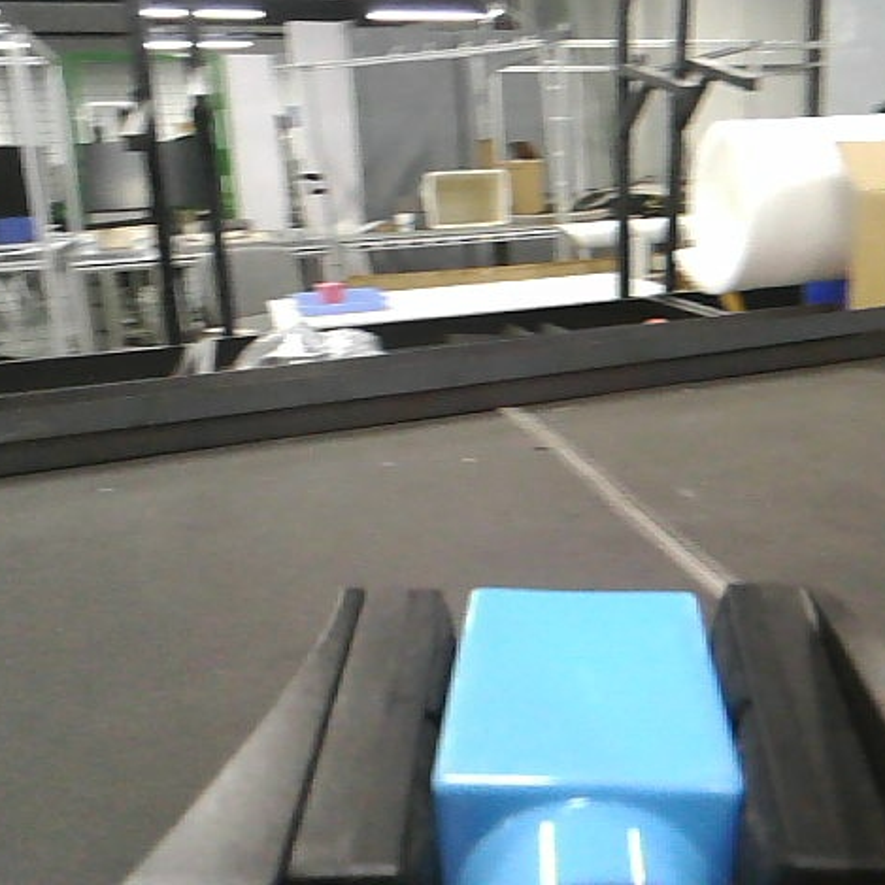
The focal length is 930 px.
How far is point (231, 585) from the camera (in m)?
0.793
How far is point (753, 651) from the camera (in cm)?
10.0
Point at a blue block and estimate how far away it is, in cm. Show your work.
Pixel: (585, 714)
Edge pixels: (440, 736), (733, 736)
Span in pixels = 733 - 440 = 293 px
True span ≈ 2.8 cm
Depth = focal length × true span / span in pixels = 930 × 2.8 / 293 = 8.9 cm
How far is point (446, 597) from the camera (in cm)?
74.8
